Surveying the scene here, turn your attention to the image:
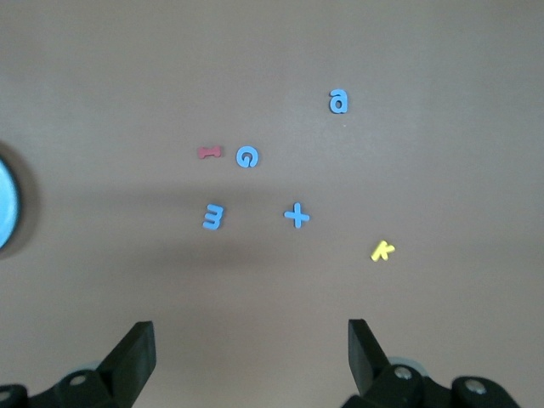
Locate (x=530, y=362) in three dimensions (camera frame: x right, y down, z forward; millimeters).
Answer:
(419, 256, 532)

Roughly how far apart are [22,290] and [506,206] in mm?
782

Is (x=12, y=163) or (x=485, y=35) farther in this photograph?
(x=12, y=163)

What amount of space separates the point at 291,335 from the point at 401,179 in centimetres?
30.2

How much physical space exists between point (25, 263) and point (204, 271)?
29.4 cm

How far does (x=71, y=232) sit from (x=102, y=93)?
0.223 m

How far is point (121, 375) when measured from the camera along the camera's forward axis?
117mm

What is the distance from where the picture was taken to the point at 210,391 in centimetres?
55.2

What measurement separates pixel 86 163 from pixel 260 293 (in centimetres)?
34.0

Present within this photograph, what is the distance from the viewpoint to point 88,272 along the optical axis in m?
0.529

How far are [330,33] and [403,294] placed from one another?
413 millimetres

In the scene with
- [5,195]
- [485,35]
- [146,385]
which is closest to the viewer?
[485,35]

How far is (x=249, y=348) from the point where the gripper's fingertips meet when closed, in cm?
41.6

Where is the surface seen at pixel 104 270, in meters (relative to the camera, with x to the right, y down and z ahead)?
(-0.274, 0.106, 0.528)

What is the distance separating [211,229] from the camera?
0.515 metres

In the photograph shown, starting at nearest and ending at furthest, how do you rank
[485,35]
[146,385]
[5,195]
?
[485,35], [5,195], [146,385]

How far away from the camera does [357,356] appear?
0.136m

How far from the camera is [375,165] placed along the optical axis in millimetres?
496

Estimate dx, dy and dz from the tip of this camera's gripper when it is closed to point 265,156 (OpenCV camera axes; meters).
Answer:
(-0.002, -0.133, 0.334)

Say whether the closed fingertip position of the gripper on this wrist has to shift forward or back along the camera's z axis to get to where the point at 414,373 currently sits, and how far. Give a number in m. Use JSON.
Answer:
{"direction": "back", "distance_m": 0.061}

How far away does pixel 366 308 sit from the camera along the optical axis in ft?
1.726

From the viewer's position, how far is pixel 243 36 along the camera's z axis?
47.5cm

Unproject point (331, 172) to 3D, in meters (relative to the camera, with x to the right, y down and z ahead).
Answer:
(0.087, -0.049, 0.499)

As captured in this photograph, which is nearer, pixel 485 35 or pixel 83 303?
pixel 485 35

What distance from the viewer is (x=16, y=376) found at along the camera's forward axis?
1.825ft

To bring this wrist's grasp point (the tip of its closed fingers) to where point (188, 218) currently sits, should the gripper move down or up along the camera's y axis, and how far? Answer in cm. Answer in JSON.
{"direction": "up", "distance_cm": 3.9}

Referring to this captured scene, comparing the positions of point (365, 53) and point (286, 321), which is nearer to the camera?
point (365, 53)
